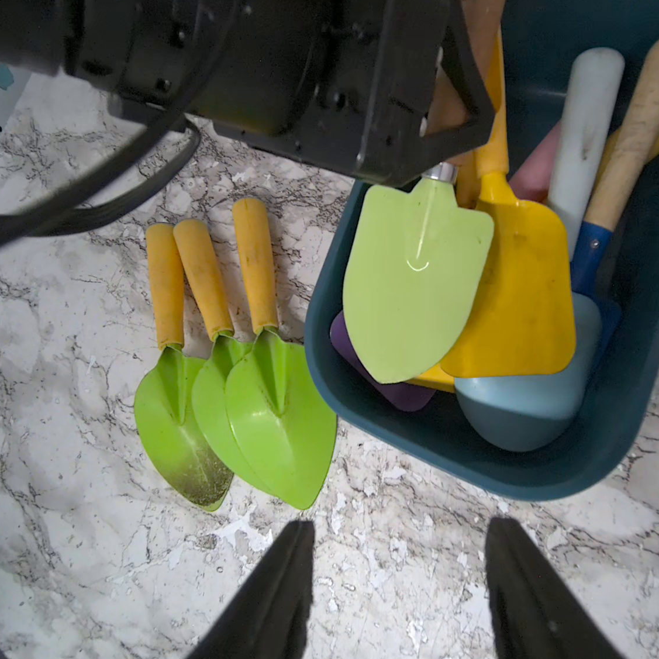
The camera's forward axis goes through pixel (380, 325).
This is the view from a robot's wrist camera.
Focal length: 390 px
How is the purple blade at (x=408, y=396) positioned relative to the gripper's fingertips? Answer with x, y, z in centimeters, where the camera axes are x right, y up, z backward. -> (1.1, 1.1, -13.4)
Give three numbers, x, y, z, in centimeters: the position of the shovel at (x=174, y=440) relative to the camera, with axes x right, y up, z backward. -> (-14.8, -7.6, -27.2)
